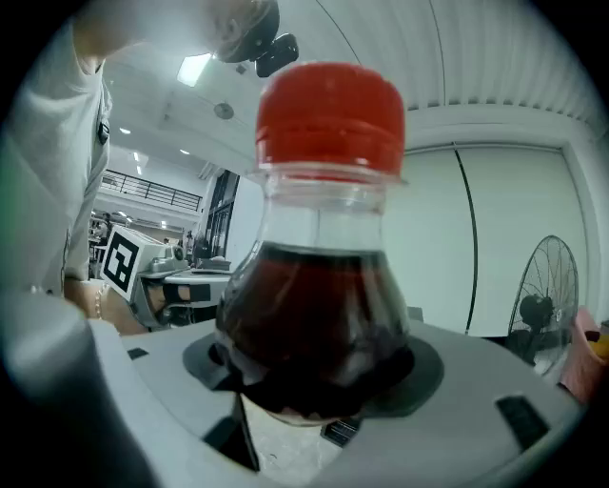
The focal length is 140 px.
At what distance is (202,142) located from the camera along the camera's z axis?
152.2cm

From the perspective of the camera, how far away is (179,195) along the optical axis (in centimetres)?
523.4

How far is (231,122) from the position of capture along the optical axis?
1316 millimetres

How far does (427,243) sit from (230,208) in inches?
179.23

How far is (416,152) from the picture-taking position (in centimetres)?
113.8

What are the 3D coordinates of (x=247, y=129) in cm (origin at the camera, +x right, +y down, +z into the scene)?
(-72.4, -140.2, 144.7)

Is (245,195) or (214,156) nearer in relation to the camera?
(214,156)

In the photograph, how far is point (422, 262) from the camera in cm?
108.9

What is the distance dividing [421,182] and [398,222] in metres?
0.469

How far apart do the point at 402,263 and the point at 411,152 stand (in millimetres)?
1156

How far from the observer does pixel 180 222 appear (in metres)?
5.367

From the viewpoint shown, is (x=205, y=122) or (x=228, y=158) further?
(x=228, y=158)

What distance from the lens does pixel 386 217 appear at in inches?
53.05

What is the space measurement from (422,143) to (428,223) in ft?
2.681

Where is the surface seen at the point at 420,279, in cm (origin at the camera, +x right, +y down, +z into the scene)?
(103.3, 34.1, 108.9)

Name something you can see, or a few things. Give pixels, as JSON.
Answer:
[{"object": "bottle", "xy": [320, 287]}]

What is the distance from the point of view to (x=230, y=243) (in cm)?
304.4

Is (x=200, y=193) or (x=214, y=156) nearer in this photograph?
(x=214, y=156)
